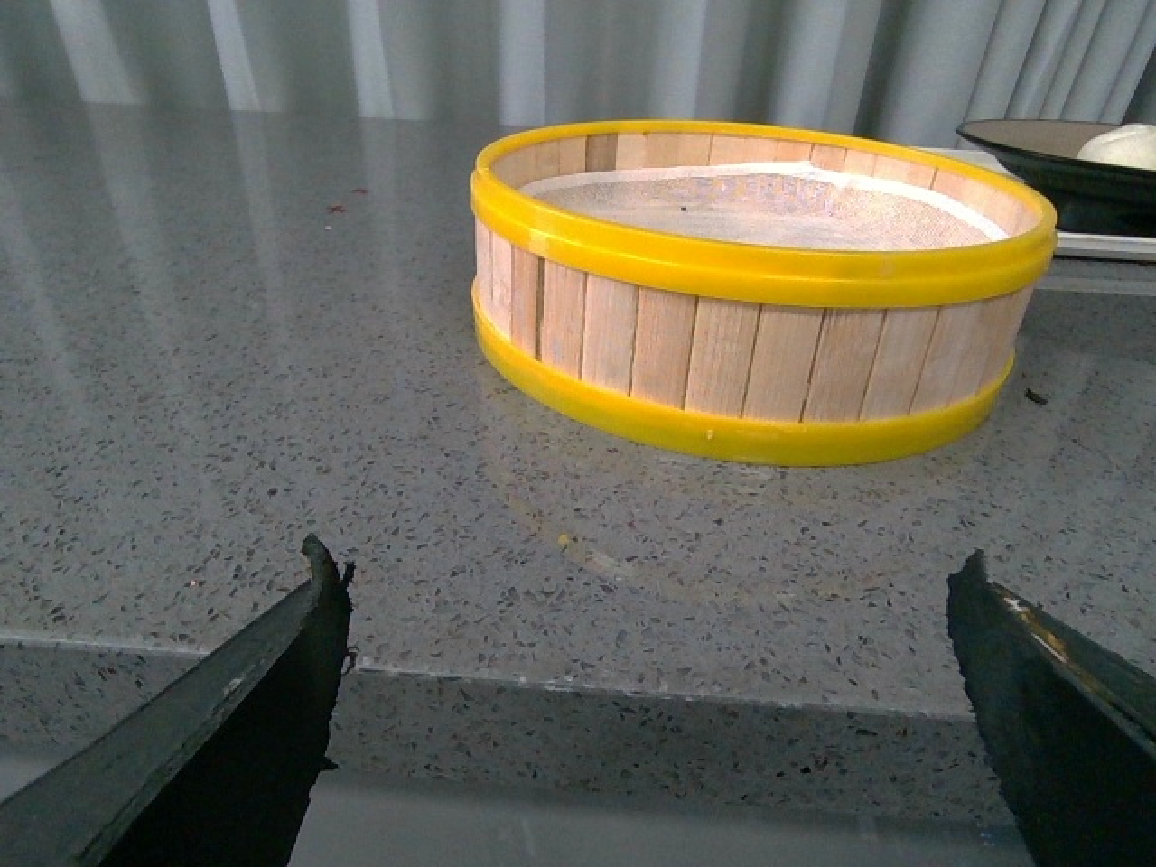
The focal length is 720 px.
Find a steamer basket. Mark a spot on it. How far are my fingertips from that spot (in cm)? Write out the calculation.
Where the fingertips would meet: at (640, 596), depth ≈ 10.2 cm
Steamer basket: at (728, 351), depth ≈ 21.0 cm
Forward = object depth - fingertip depth = 21.0 - 10.2 = 10.8 cm
Right of the fingertips ≈ 3.5 cm
Down from the fingertips ≈ -4.8 cm
Straight-line distance = √(forward² + right² + down²) = √(10.8² + 3.5² + (-4.8)²) = 12.3 cm
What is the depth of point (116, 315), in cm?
30.5
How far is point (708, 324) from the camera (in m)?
0.207
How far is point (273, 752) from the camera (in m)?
0.079
